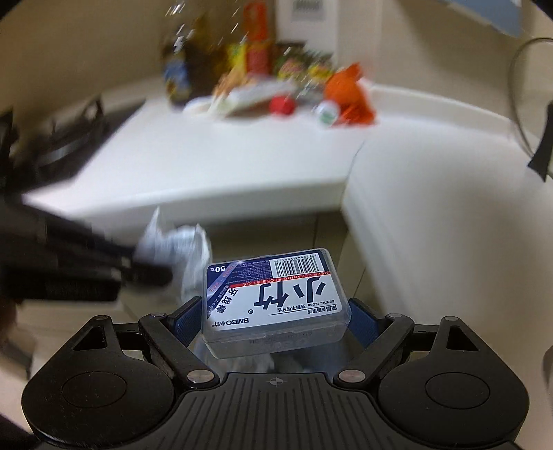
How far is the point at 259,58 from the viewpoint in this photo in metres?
0.467

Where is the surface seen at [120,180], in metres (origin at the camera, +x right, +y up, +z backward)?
(-0.178, 0.069, -0.267)

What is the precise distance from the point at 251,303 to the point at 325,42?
25.08 inches

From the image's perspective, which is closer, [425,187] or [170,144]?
[425,187]

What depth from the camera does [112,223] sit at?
10.40 inches

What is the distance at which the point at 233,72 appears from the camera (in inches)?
15.63

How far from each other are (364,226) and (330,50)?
1.740ft

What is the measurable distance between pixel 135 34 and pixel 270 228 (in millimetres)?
731

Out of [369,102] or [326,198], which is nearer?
[326,198]

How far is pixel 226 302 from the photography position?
0.127 metres

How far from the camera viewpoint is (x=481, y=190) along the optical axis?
0.256 meters

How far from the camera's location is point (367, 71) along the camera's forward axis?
1.260 feet

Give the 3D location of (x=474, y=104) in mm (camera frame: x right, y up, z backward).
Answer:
(446, 300, -390)

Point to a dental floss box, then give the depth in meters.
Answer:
(274, 301), 0.126 meters

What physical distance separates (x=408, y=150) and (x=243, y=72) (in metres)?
0.386

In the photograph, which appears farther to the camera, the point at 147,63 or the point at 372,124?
the point at 147,63

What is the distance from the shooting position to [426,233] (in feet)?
0.656

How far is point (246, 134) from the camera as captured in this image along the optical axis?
34.1cm
